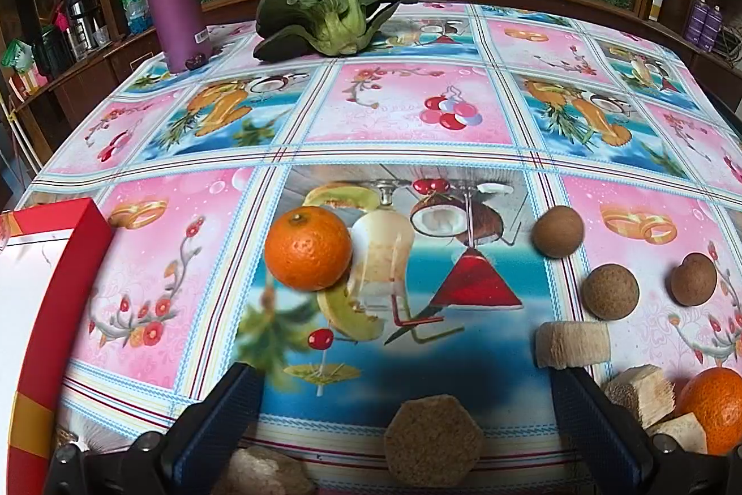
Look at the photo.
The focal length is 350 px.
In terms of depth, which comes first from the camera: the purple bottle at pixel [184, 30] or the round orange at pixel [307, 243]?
the round orange
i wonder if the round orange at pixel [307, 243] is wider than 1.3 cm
yes
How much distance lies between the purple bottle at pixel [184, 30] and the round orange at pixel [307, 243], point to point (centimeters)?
approx. 37.4 cm
